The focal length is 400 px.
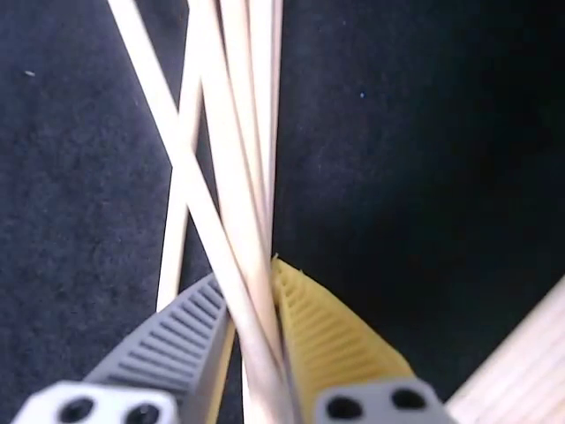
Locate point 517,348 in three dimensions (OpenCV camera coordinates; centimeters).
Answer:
(7.2, 4.2, 11.8)

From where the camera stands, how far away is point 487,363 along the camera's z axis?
121 mm

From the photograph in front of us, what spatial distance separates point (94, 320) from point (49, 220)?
0.03 m

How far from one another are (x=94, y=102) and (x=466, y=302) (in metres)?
0.11

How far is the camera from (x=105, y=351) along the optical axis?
122 millimetres

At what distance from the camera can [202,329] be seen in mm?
98

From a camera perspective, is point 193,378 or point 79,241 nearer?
point 193,378

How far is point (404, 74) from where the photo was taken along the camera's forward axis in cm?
9.8

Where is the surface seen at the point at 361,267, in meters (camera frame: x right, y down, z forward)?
(0.025, 0.017, 0.113)

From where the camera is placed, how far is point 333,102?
100mm

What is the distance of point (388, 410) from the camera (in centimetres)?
7.2

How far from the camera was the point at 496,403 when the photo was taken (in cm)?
12.4

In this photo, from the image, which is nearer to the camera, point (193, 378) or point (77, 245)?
point (193, 378)

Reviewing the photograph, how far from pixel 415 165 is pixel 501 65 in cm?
3.0

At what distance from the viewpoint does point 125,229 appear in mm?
110

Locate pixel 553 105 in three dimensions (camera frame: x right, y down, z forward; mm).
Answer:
(68, -25, 98)

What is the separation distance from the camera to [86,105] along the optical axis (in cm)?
10.1

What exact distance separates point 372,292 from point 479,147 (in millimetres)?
48

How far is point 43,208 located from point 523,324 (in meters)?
0.14

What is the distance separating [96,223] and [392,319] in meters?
0.09
